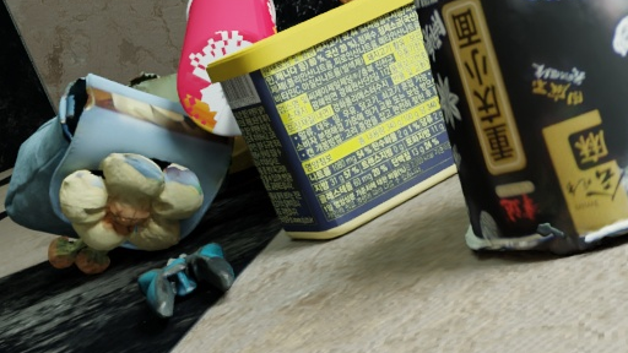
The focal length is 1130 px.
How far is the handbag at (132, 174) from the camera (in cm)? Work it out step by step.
Edges: (27, 138), (212, 203)
Physical span: about 13.3 cm
Span in the image = sqrt((212 - 27)^2 + (203 - 138)^2) = 196 px
Depth = focal length * physical span / span in the image = 1130 * 13.3 / 196 = 76.7 cm
